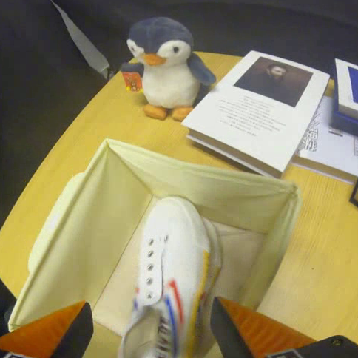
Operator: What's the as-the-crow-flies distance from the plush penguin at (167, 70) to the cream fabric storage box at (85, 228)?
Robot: 31.5 centimetres
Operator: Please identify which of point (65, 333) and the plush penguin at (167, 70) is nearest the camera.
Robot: point (65, 333)
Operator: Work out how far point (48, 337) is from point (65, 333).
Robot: 1.0 centimetres
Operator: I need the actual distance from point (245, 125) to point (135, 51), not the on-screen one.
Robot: 22.2 centimetres
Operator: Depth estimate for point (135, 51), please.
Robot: 34.6 centimetres
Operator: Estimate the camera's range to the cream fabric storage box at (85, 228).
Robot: 25.0 centimetres
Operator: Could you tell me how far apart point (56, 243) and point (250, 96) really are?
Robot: 37.8 centimetres
